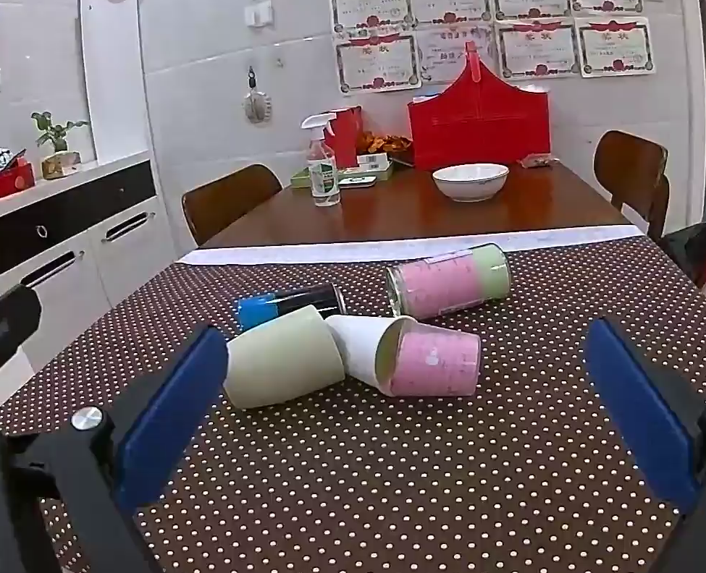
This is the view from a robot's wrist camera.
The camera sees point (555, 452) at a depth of 1.0 ft.
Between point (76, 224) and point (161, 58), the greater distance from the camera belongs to point (161, 58).
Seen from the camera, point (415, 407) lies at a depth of 1.3 ft.
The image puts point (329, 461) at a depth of 1.1 ft.
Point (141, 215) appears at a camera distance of 5.4 ft.
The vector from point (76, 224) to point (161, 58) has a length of 2.4 ft.
